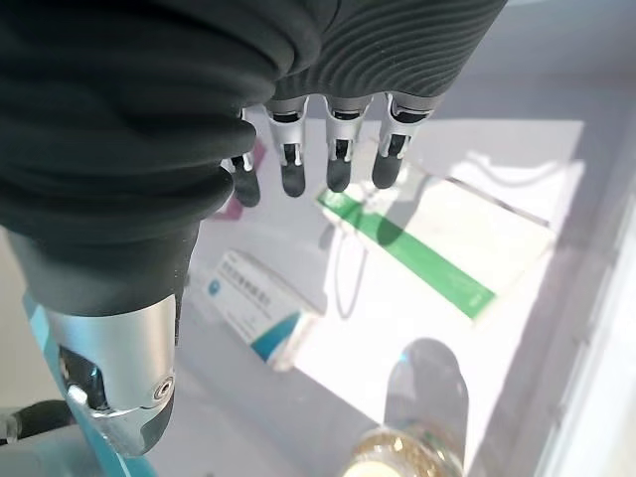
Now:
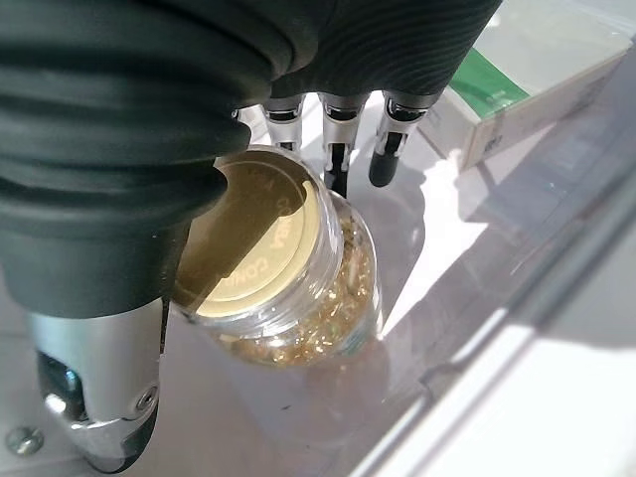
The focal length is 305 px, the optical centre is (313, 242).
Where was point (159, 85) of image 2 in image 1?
on the gripper
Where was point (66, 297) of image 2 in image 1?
on the gripper
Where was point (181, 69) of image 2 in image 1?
on the gripper
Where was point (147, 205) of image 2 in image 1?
on the gripper
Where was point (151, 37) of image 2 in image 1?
on the gripper
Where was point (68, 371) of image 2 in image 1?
on the gripper
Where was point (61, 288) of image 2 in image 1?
on the gripper
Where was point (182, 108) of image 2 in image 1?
on the gripper
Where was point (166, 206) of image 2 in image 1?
on the gripper
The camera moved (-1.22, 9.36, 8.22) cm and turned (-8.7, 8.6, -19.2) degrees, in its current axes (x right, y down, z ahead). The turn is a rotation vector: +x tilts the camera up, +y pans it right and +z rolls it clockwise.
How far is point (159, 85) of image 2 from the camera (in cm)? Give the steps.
Match in image 1: it moves with the camera, so can't triangulate
Depth ≈ 4.1 cm
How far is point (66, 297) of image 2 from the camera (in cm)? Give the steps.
Match in image 1: it moves with the camera, so can't triangulate
Depth ≈ 5.2 cm
